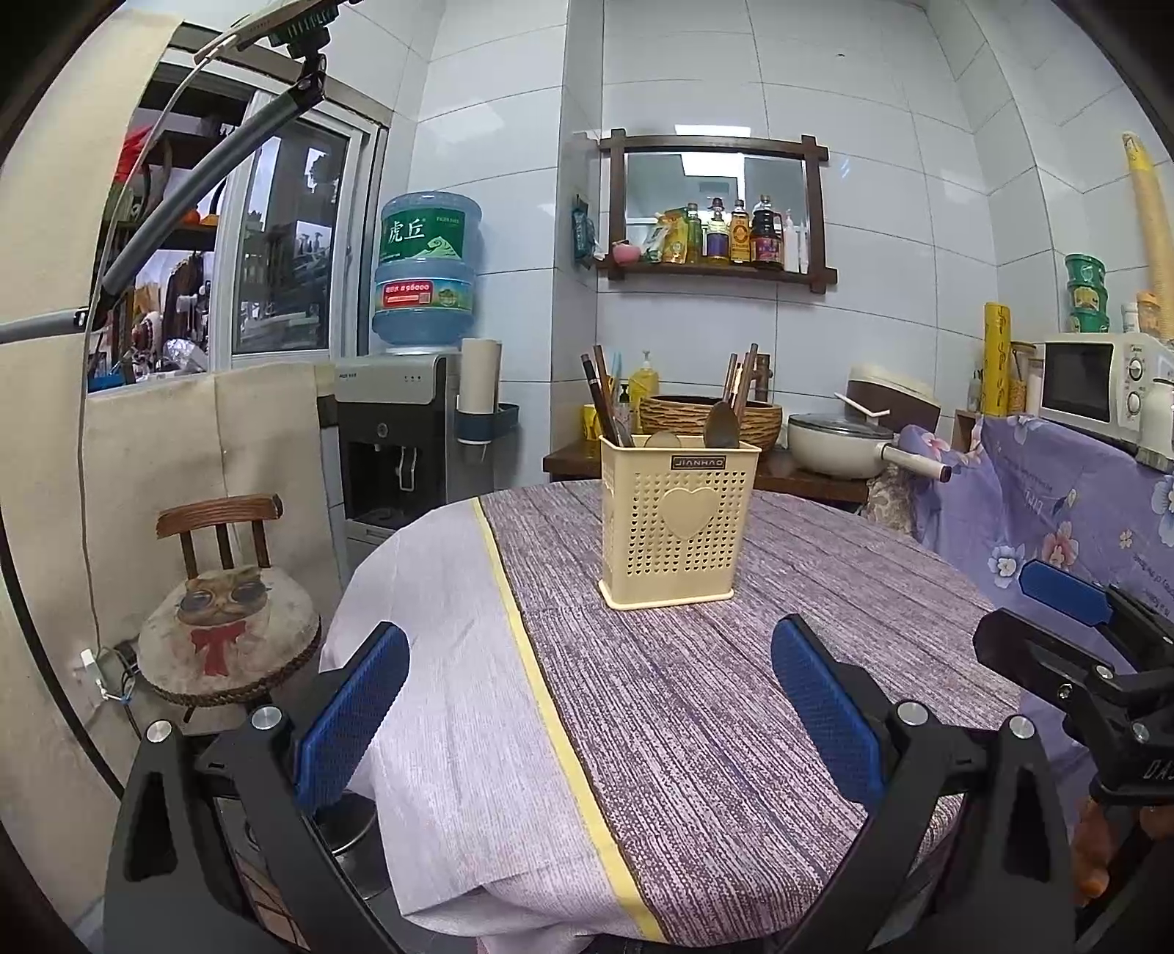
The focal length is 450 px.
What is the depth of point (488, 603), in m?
0.413
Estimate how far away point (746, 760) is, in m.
0.230
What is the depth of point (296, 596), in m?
0.576
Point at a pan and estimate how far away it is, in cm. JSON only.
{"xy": [844, 443], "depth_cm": 88.7}
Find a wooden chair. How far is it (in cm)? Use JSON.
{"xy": [224, 610], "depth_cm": 49.1}
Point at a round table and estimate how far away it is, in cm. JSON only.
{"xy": [698, 704], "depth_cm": 28.6}
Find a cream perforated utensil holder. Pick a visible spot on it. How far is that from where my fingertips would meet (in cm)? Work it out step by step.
Where the fingertips would meet: at (587, 610), depth ~ 13.1 cm
Cream perforated utensil holder: at (677, 522), depth ~ 39.7 cm
Ahead = object depth - fingertip depth = 39.7 - 13.1 = 26.6 cm
Right of the fingertips ~ 7.9 cm
Down from the fingertips ~ -0.9 cm
Distance = sqrt(ahead**2 + right**2 + down**2) = sqrt(26.6**2 + 7.9**2 + (-0.9)**2) = 27.8 cm
